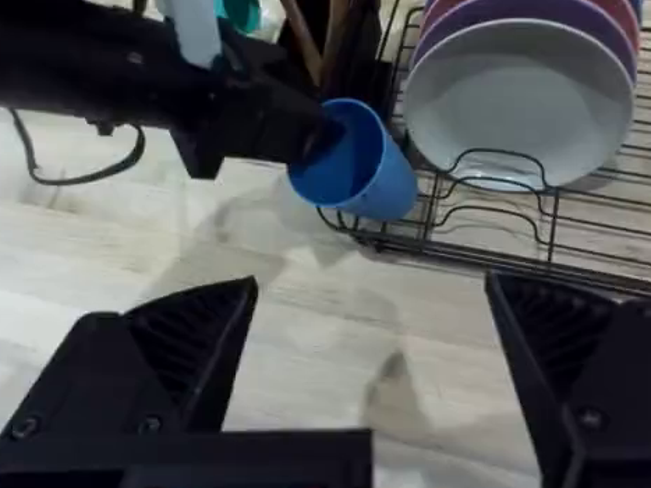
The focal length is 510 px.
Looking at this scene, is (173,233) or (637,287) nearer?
(637,287)

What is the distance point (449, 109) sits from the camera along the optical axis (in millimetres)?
426

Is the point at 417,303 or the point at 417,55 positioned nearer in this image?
the point at 417,55

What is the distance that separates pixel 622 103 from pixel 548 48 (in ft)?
0.229

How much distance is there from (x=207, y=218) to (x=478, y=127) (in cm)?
27.6

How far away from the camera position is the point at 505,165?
1.471 ft

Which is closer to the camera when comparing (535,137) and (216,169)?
(216,169)

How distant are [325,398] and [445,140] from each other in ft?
0.823

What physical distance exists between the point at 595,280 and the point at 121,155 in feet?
1.605

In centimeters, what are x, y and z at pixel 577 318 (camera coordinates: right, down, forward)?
(7.2, 2.1, 14.1)

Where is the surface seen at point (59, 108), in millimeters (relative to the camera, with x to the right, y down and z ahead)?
(-131, -67, 262)

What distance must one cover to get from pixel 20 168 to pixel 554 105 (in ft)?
1.809

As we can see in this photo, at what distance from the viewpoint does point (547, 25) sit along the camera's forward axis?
1.062 ft

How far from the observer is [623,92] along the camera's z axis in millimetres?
350

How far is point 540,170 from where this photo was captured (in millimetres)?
439

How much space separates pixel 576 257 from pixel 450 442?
0.635 feet

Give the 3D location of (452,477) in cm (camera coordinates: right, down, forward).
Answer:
(10.2, 18.8, 40.5)

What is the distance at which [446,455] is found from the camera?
0.411 metres

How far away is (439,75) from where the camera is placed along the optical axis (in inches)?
15.71

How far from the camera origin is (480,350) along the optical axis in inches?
16.92

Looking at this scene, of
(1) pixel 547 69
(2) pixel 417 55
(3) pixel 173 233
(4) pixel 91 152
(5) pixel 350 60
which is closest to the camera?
(1) pixel 547 69

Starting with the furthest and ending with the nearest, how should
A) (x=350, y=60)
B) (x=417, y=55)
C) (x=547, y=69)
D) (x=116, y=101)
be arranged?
(x=350, y=60)
(x=417, y=55)
(x=547, y=69)
(x=116, y=101)

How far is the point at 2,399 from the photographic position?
502 mm
